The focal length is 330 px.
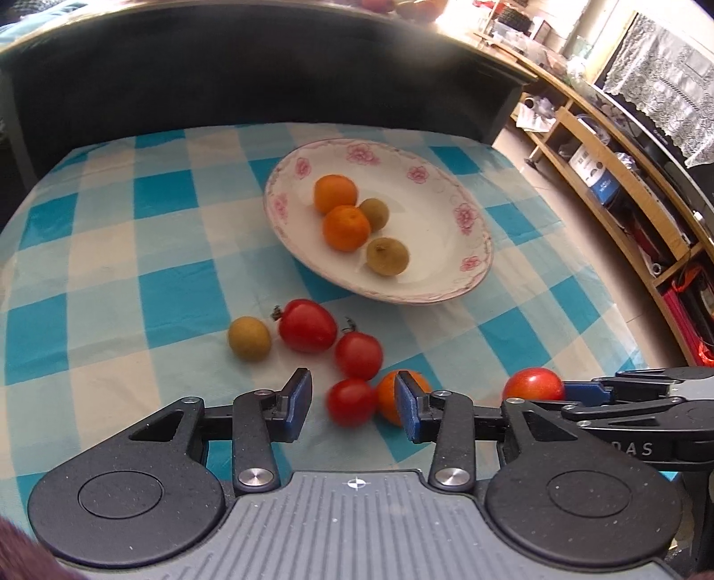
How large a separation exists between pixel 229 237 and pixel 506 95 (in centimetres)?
41.1

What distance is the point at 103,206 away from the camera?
209 mm

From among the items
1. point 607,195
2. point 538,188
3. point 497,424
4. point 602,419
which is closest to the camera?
point 497,424

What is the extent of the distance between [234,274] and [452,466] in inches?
7.47

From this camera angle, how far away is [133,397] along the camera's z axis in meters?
0.15

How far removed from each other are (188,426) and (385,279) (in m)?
0.18

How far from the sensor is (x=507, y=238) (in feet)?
1.04

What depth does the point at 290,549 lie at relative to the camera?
0.143ft

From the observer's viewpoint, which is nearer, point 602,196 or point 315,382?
point 315,382

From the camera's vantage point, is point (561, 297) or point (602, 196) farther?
point (602, 196)

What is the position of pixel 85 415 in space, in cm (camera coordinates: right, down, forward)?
(-14.9, 6.3, 13.2)

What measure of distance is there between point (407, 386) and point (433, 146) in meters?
0.36

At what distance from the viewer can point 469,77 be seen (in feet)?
1.09

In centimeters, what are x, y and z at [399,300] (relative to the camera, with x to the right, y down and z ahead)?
(2.6, -0.1, 19.6)

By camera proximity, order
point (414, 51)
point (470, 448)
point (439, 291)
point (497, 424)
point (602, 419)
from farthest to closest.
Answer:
point (414, 51) > point (439, 291) > point (602, 419) > point (497, 424) > point (470, 448)

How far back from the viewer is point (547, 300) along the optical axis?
0.28 m

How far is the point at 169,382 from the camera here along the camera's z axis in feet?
0.53

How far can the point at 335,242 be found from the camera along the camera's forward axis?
0.757 ft

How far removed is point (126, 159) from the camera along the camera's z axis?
245 millimetres

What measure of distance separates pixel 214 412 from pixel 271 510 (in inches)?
1.96

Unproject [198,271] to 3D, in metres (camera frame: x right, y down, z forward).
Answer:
(-0.105, -0.021, 0.207)

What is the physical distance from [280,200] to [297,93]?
162 mm
